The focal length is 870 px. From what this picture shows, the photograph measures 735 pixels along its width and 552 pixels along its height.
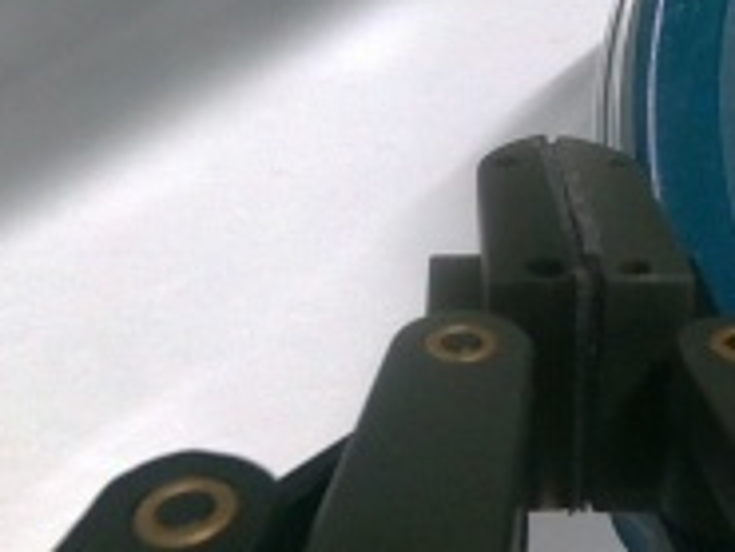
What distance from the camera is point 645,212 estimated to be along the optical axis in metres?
0.090

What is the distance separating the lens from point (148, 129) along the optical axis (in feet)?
0.511

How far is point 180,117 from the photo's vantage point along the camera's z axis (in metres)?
0.157

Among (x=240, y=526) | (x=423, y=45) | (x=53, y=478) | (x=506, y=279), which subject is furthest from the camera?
(x=423, y=45)

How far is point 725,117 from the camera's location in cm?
10.5

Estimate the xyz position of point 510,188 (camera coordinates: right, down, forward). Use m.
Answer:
(0.017, -0.010, 0.099)

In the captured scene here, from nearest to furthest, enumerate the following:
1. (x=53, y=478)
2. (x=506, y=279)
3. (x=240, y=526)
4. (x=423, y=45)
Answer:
(x=240, y=526) → (x=506, y=279) → (x=53, y=478) → (x=423, y=45)

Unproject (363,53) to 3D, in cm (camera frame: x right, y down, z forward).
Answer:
(0.0, -4.2, 16.3)

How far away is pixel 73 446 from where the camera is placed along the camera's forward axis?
144mm

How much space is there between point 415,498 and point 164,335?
0.096 metres

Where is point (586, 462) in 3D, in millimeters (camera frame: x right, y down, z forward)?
(21, 18, 83)

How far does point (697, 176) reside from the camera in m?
0.103

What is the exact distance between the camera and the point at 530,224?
9.0 cm

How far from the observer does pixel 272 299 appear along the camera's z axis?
152mm

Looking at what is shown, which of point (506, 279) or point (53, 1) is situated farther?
point (53, 1)

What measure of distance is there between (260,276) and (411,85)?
46mm

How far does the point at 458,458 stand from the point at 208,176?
0.337ft

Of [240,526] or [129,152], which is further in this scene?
[129,152]

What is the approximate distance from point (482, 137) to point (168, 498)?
0.112 m

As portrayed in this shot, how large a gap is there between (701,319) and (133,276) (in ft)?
0.328

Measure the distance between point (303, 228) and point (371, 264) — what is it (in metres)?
0.013

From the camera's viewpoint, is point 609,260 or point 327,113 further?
point 327,113

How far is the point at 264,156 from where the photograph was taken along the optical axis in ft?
0.514
